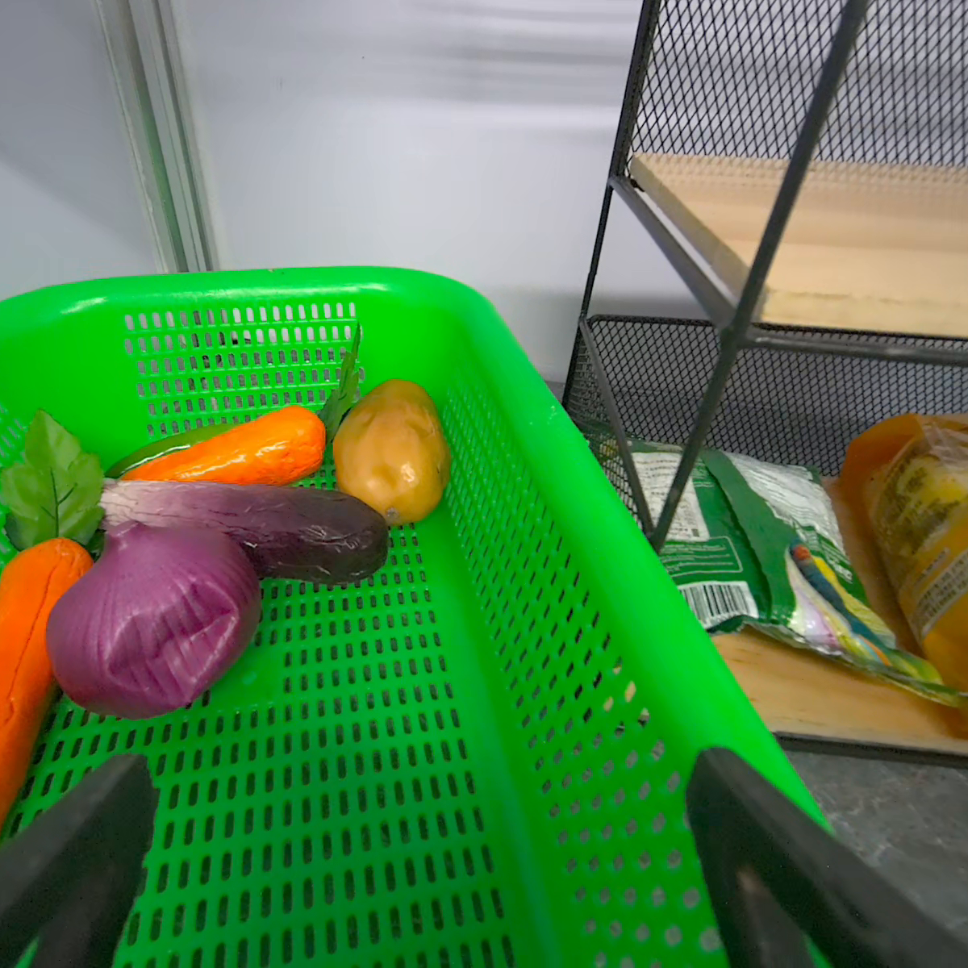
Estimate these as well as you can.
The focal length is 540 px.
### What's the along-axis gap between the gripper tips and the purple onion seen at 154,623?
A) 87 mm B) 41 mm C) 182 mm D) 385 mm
A

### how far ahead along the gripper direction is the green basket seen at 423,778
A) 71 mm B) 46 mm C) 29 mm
A

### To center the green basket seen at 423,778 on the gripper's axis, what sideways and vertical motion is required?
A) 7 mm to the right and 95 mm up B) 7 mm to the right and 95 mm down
B

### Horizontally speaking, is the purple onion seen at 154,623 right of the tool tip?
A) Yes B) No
B

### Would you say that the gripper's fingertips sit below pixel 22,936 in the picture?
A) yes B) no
B

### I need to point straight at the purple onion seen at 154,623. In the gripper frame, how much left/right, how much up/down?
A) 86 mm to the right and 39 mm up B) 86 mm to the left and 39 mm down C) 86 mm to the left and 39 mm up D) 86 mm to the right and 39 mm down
B

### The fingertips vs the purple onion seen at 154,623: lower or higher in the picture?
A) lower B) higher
A

